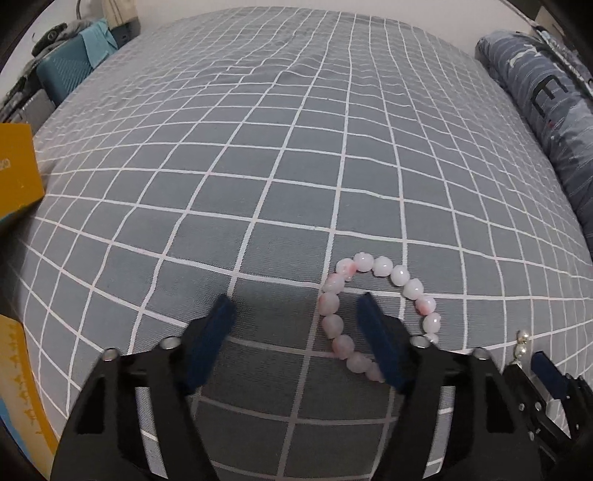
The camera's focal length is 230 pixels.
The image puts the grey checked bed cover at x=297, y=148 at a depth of 18 cm.
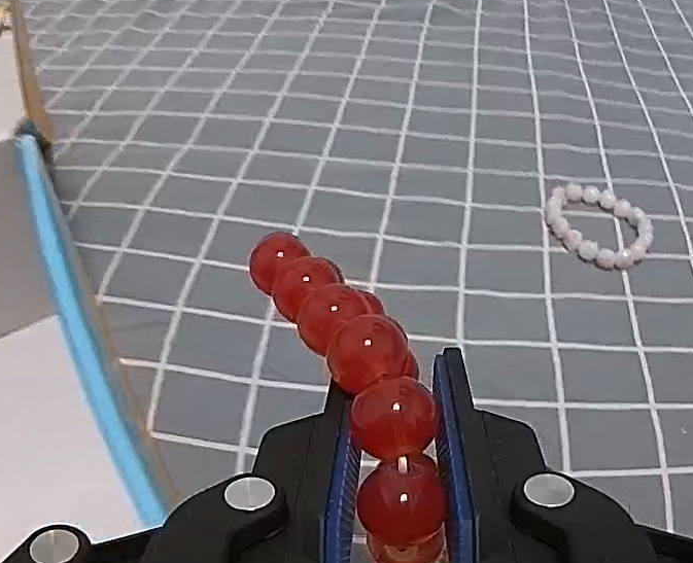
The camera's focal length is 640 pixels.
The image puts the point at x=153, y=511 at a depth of 16 cm.
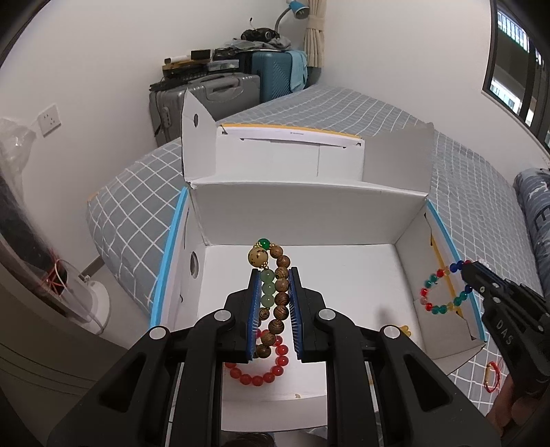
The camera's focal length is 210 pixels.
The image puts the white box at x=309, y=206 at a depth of 26 cm.
